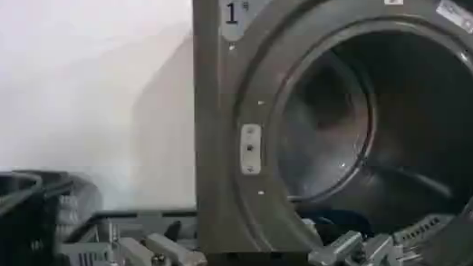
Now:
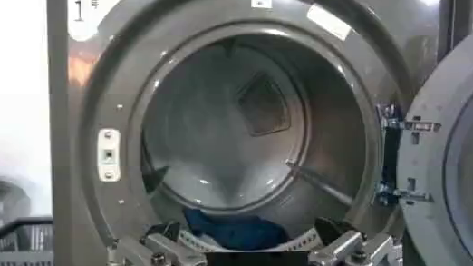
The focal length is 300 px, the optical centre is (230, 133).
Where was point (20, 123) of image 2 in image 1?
[93, 123]
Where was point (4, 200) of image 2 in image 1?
[78, 195]
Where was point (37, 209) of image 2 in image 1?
[109, 203]
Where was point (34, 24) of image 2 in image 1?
[106, 28]
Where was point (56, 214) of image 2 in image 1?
[203, 208]
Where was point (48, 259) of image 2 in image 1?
hidden
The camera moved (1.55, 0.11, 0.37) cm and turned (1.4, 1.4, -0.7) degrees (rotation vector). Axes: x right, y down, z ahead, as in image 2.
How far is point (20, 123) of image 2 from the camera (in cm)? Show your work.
Same point in image 1: (93, 123)
Lens distortion: small
With the camera's turn undone = (93, 123) rotated by (-1.4, -1.4, 0.7) degrees = (84, 129)
Disparity in x = 84 - 20 = 64 px
Pixels from centre = 84 - 230 = -146 px
Depth = (focal length * move right - pixels from centre * move ahead) / disparity = (300 * 1.55 - (-146) * 0.37) / 64 = (465 - (-54.02)) / 64 = 519.02 / 64 = 8.1 cm
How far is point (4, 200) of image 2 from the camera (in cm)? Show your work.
Same point in image 1: (78, 195)
Lens distortion: small
With the camera's turn undone = (78, 195) rotated by (-1.4, -1.4, 0.7) degrees = (67, 202)
Disparity in x = 67 - 4 = 63 px
Pixels from centre = 67 - 230 = -163 px
Depth = (focal length * move right - pixels from centre * move ahead) / disparity = (300 * 1.55 - (-163) * 0.37) / 63 = (465 - (-60.31)) / 63 = 525.31 / 63 = 8.3 cm
